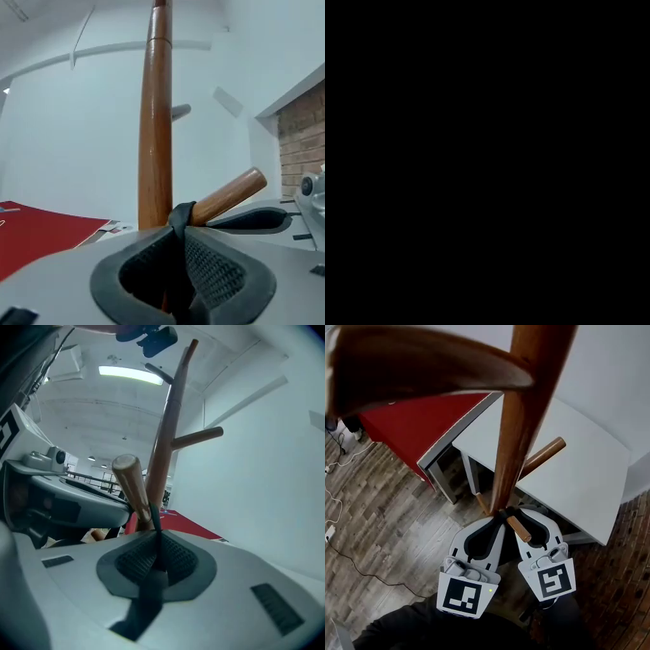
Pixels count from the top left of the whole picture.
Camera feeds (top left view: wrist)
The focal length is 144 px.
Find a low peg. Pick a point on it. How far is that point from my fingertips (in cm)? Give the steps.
Where the fingertips would meet: at (188, 224), depth ≈ 11.0 cm
Low peg: at (227, 196), depth ≈ 9.3 cm
Ahead = object depth − fingertip depth = 9.3 − 11.0 = -1.7 cm
Right of the fingertips ≈ 2.5 cm
Down from the fingertips ≈ -2.8 cm
Total distance = √(ahead² + right² + down²) = √((-1.7)² + 2.5² + (-2.8)²) = 4.1 cm
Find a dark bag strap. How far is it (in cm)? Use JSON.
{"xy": [181, 223], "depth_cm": 9.1}
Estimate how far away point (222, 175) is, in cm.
85.7
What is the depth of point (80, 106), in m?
0.883
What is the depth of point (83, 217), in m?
0.811
